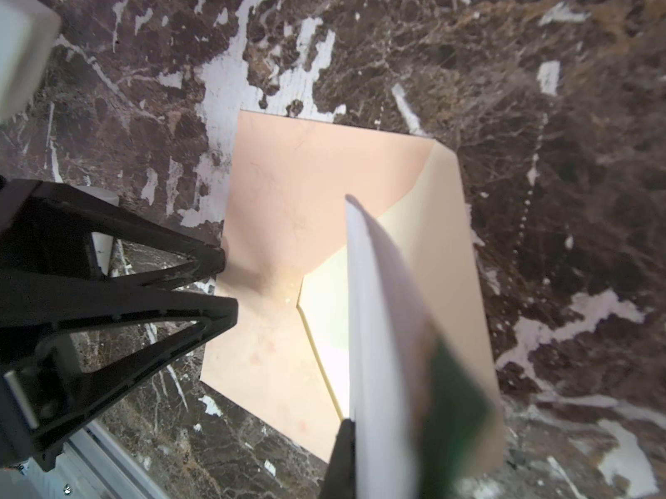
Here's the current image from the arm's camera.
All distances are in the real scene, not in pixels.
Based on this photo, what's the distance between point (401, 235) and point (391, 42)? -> about 79 millimeters
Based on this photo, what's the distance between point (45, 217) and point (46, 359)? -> about 61 millimeters
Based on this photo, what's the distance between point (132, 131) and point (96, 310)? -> about 161 millimeters
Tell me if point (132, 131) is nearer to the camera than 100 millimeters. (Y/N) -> N
